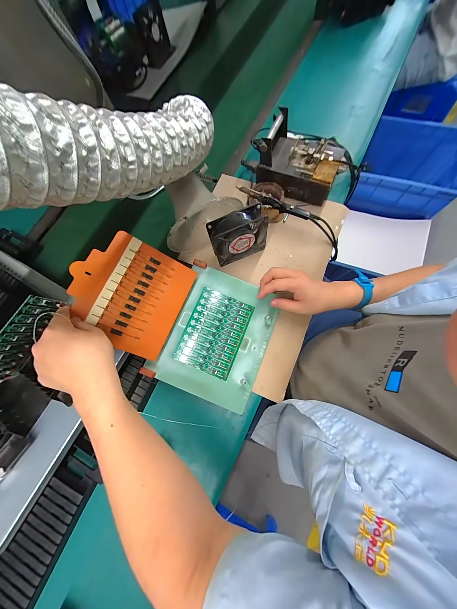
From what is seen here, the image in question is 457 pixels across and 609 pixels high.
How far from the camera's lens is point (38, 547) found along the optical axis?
1.164 ft

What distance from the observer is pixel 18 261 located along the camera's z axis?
0.518m

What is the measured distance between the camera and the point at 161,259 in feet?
1.350

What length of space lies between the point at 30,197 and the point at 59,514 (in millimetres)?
518

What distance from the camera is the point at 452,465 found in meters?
0.145

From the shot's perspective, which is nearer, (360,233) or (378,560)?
(378,560)

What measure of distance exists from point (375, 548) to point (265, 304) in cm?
35.0

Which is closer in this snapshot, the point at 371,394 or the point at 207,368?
the point at 371,394

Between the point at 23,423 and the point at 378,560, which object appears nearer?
the point at 378,560

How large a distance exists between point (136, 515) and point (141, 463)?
0.045 meters

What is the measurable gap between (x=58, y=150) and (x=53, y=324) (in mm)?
223

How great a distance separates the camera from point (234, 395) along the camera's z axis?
1.346 ft

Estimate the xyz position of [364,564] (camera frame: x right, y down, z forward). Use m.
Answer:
(0.105, 0.200, 0.158)

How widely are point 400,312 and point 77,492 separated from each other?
617 mm

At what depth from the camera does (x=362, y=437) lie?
0.206 m

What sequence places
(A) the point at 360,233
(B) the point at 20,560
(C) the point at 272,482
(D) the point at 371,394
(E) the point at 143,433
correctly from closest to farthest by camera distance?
(D) the point at 371,394, (E) the point at 143,433, (B) the point at 20,560, (C) the point at 272,482, (A) the point at 360,233

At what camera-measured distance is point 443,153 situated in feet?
3.290

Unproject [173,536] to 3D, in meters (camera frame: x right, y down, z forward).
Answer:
(-0.057, 0.242, 0.214)

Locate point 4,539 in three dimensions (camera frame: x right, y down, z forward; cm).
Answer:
(-37.4, 39.3, 34.4)

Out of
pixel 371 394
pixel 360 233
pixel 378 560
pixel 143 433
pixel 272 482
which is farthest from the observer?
pixel 360 233

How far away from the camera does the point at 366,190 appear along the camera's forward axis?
3.244ft

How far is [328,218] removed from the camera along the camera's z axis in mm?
499

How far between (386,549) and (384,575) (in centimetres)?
1.5
